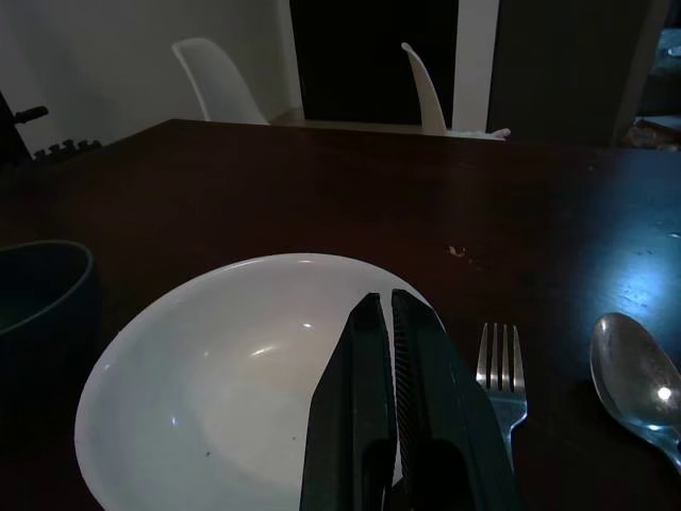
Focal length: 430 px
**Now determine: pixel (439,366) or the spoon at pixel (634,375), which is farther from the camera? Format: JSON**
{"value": "spoon at pixel (634,375)"}

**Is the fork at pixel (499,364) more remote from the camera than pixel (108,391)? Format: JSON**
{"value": true}

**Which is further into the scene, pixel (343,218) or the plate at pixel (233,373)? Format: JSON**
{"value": "pixel (343,218)"}

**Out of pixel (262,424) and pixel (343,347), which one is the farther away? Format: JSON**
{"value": "pixel (262,424)"}

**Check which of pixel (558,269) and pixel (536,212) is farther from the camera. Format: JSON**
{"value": "pixel (536,212)"}

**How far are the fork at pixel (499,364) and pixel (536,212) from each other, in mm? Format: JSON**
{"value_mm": 216}

